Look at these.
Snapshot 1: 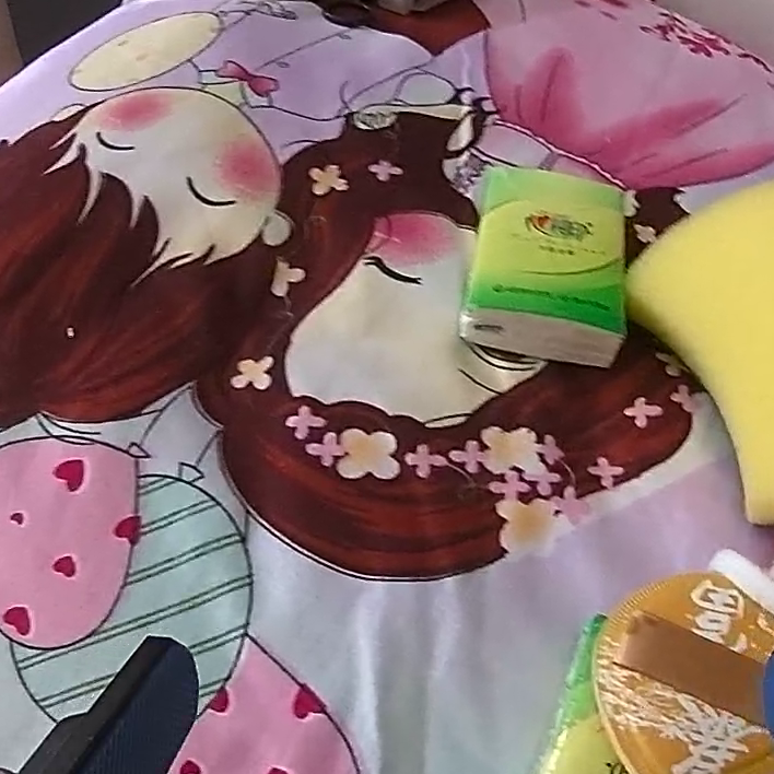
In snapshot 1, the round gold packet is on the right.
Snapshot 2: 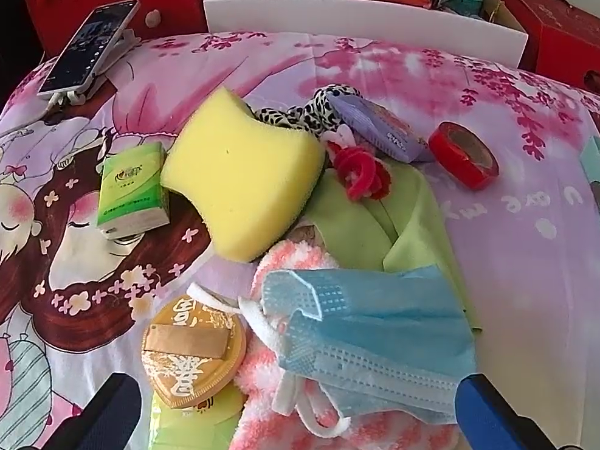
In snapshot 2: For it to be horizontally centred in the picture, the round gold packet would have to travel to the right.
